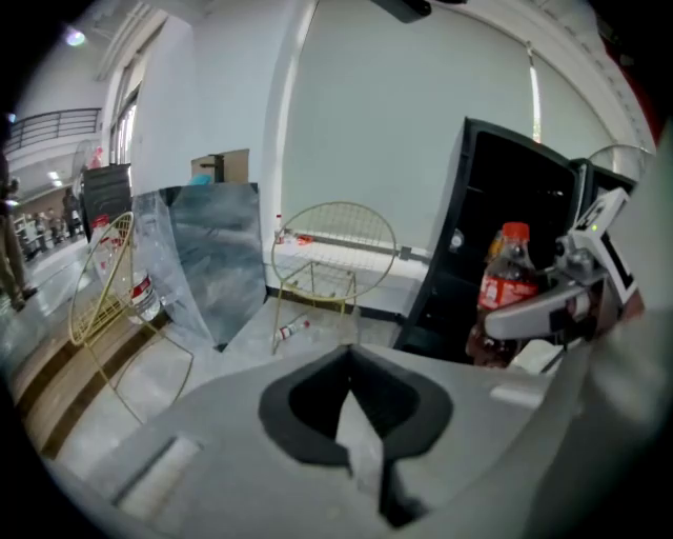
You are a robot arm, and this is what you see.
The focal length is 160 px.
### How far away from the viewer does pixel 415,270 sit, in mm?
962 mm.

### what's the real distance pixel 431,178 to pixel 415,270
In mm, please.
572 mm.

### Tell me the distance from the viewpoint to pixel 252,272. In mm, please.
897 mm.

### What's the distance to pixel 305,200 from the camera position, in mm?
1001 mm.

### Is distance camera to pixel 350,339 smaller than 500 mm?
No.

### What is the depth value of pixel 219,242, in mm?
600 mm.

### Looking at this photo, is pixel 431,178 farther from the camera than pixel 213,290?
Yes.

